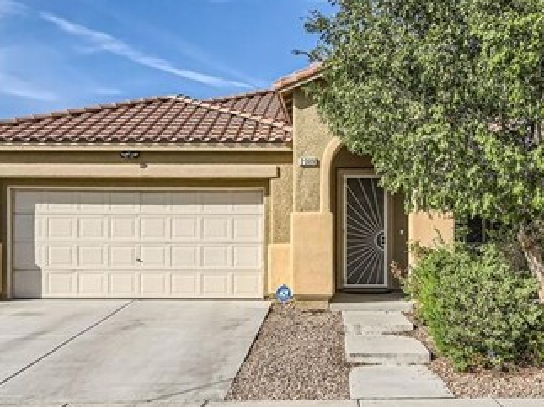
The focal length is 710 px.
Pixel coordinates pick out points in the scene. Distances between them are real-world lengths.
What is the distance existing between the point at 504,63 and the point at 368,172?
7.17m

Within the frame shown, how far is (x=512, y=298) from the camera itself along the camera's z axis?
8159 millimetres

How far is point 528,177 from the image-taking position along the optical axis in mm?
7750

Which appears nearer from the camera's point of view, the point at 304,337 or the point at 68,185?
the point at 304,337

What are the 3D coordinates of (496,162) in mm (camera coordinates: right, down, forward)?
(2446, -451, 7587)

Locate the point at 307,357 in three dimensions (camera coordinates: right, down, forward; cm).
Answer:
(47, 202, 915)

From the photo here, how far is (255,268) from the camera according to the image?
13.9m

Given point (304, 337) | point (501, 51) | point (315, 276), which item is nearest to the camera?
point (501, 51)

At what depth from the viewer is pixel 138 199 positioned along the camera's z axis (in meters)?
14.2

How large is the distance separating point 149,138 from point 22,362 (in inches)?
216

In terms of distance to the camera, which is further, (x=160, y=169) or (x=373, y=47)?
(x=160, y=169)

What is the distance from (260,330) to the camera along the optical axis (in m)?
11.0

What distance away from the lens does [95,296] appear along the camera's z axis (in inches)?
556

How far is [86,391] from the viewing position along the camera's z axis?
7.89 m

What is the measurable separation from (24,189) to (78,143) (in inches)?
62.8

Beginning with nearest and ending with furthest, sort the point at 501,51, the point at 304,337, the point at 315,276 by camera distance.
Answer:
the point at 501,51
the point at 304,337
the point at 315,276

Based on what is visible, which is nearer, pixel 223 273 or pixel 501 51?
pixel 501 51

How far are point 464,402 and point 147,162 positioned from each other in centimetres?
854

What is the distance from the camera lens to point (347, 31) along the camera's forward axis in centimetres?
902

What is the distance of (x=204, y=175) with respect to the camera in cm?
1366

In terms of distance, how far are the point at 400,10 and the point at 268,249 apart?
616 cm

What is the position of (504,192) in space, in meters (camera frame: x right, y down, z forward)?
(2.63, -0.13, 7.84)

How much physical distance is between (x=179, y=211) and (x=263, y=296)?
2.38 meters
